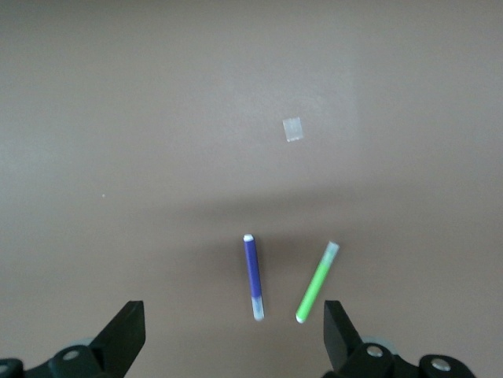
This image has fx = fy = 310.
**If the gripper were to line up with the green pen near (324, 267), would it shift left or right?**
For the green pen near (324, 267), it's right.

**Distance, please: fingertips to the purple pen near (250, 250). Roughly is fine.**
Something like 29 cm.

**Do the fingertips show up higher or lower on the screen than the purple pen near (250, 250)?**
The fingertips are lower in the camera image.

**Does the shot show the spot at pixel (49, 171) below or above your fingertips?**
In the shot, the spot at pixel (49, 171) is above the fingertips.

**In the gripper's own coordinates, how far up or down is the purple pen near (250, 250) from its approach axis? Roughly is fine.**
Shift 5 cm down.

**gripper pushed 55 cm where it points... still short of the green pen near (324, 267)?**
No.

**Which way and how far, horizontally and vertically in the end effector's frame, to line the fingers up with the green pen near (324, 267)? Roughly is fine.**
Move 11 cm right and 7 cm down.

